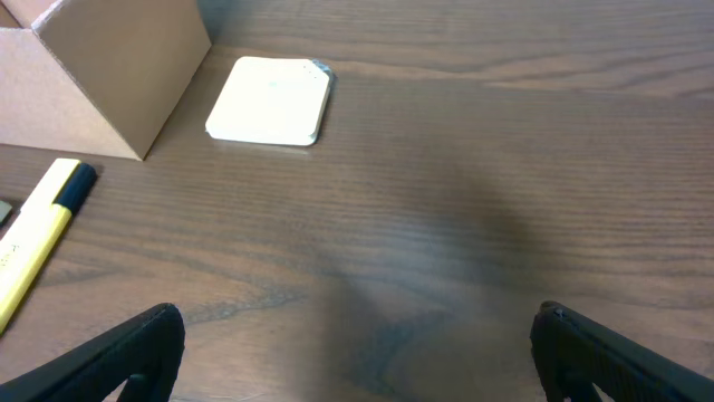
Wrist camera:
Query: How much extra depth does the spot at (526, 112) have over the spot at (411, 226)? Roughly is fine. Don't use digits.
Result: five centimetres
Query: How much extra depth does the spot at (415, 63) have over the spot at (359, 335)? Roughly is fine. Don't use digits.
Result: eleven centimetres
Query: How much extra depth does the spot at (57, 141) have over the spot at (706, 297)? Roughly is fine. Don't use digits.
Result: six centimetres
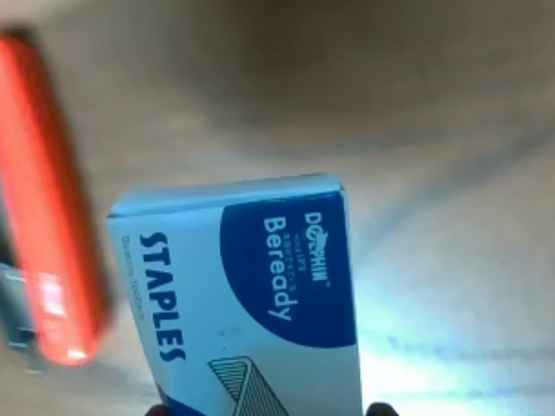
Query: How much extra depth does the spot at (64, 17) have over the spot at (266, 335)? Roughly is fine. Don't use digits.
Result: eleven centimetres
